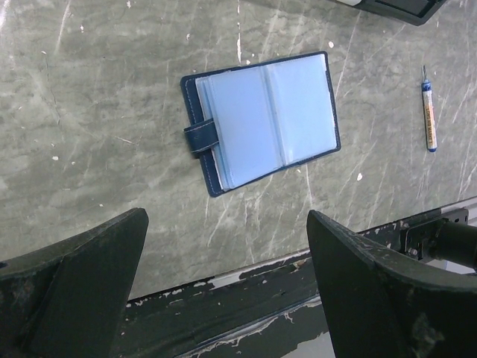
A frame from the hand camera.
1. Can the hand, opened 20 cm, get around the card holder at pixel 270,111?
A: No
B: Yes
B
